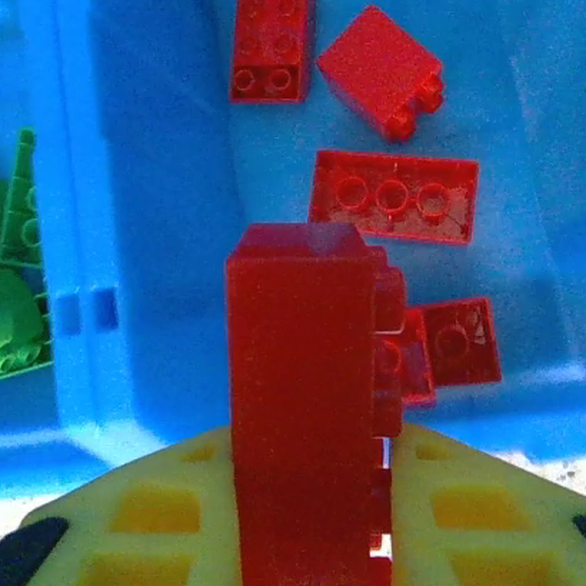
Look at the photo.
Which arrow key, left or right, moves a cursor on this image from the red lego at (375, 67) toward the green lego at (19, 242)?
[1] right [2] left
[2] left
Compared with the red lego at (375, 67), which side edge of the frame is the green lego at (19, 242) farther from, right or left?
[1] right [2] left
[1] right
